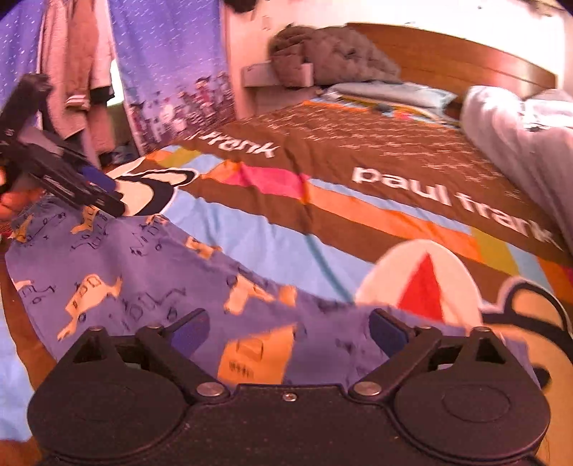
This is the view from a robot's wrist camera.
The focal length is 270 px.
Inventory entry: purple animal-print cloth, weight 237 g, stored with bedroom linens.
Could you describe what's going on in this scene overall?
A black gripper is in front of a bed covered with a brown, colorfully striped spread, with a purple cloth patterned with orange animal shapes lying on top. Another dark device reaches in from the left and appears to be at the cloth's edge. Behind are a wooden headboard, a patterned purple curtain and some hanging clothes.

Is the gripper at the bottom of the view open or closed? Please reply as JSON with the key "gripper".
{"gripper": "open"}

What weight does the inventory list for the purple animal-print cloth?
The inventory lists its weight as 237 g.

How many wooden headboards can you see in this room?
Just one

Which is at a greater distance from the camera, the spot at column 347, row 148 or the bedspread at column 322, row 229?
The spot at column 347, row 148

